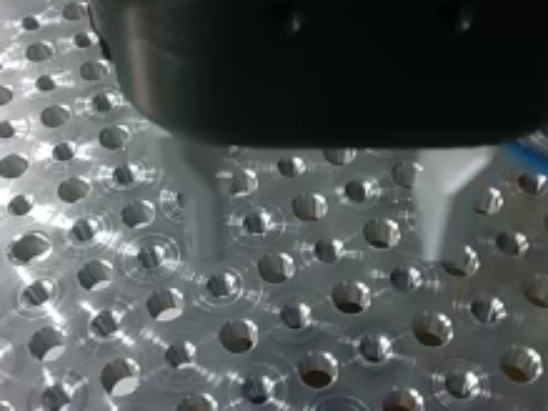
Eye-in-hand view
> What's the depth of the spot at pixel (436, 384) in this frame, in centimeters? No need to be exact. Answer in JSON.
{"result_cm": 17}
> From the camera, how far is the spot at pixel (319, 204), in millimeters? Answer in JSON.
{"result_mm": 199}
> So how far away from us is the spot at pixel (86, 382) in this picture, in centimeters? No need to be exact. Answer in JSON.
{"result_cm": 17}
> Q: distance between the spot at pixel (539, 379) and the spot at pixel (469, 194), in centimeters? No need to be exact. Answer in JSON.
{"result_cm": 5}
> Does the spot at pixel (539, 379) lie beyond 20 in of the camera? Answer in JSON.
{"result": false}
